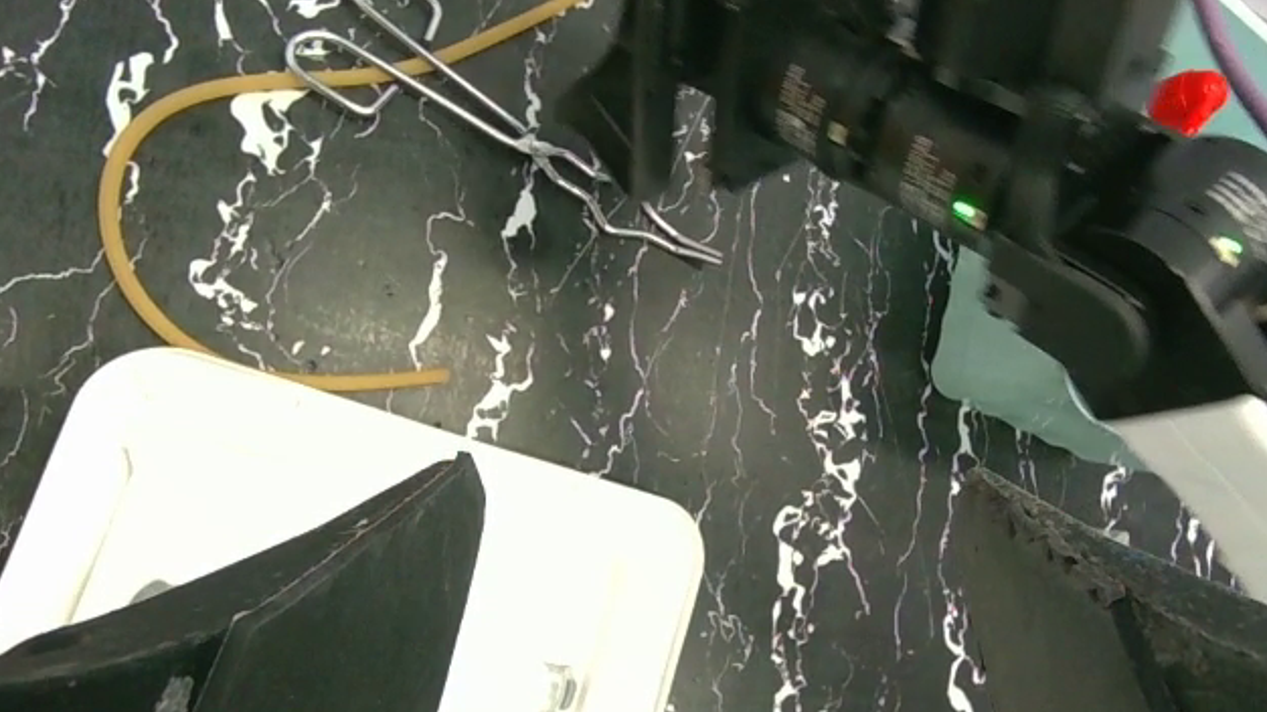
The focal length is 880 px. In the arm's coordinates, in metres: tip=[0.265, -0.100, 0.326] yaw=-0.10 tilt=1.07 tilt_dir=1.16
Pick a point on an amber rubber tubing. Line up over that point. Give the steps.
Amber rubber tubing: pixel (213, 90)
Spot straight below the gripper: (399, 472)
Gap right in the image ≈ -0.089 m
Gap up in the image ≈ 0.171 m
Image right, in the arm's axes = (cos(yaw), sin(yaw)) = (cos(-0.10), sin(-0.10)) = (0.995, -0.100)
Image up, in the arm's axes = (-sin(yaw), cos(yaw)) = (0.100, 0.995)
Move = gap right × image right + gap up × image up = -0.089 × (0.995, -0.100) + 0.171 × (0.100, 0.995) = (-0.071, 0.179) m
Goal = tip + move = (0.265, -0.100) + (-0.071, 0.179) = (0.194, 0.079) m
Distance to move = √((-0.071)² + 0.179²) = 0.193 m
Lined up already (within 0.02 m)? 0.193 ≥ 0.02, so no
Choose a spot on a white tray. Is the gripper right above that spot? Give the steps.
White tray: pixel (213, 458)
Spot straight below the gripper: (399, 472)
Gap right in the image ≈ -0.078 m
Gap up in the image ≈ 0.005 m
Image right, in the arm's axes = (cos(yaw), sin(yaw)) = (cos(-0.10), sin(-0.10)) = (0.995, -0.100)
Image up, in the arm's axes = (-sin(yaw), cos(yaw)) = (0.100, 0.995)
Move = gap right × image right + gap up × image up = -0.078 × (0.995, -0.100) + 0.005 × (0.100, 0.995) = (-0.077, 0.013) m
Goal = tip + move = (0.265, -0.100) + (-0.077, 0.013) = (0.188, -0.087) m
Distance to move = √((-0.077)² + 0.013²) = 0.078 m
Lined up (within 0.02 m)? 0.078 ≥ 0.02, so no
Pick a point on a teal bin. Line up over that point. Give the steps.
Teal bin: pixel (994, 373)
Spot straight below the gripper: (399, 472)
Gap right in the image ≈ 0.322 m
Gap up in the image ≈ 0.060 m
Image right, in the arm's axes = (cos(yaw), sin(yaw)) = (cos(-0.10), sin(-0.10)) = (0.995, -0.100)
Image up, in the arm's axes = (-sin(yaw), cos(yaw)) = (0.100, 0.995)
Move = gap right × image right + gap up × image up = 0.322 × (0.995, -0.100) + 0.060 × (0.100, 0.995) = (0.326, 0.027) m
Goal = tip + move = (0.265, -0.100) + (0.326, 0.027) = (0.591, -0.073) m
Distance to move = √(0.326² + 0.027²) = 0.327 m
Lined up already (within 0.02 m)? 0.327 ≥ 0.02, so no
